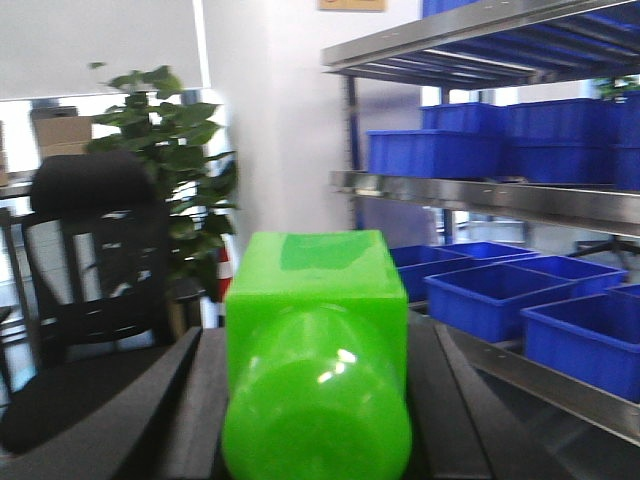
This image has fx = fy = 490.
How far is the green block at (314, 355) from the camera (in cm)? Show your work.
Real size: about 3.1 cm
Edge pixels: (227, 355), (406, 355)
Apparent size = 406 - 227 = 179 px
Distance from the camera = focal length * real size / apparent size = 490 * 3.1 / 179 = 8.5 cm
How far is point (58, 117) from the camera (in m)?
2.328
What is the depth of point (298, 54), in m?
2.119
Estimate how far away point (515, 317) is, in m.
1.640
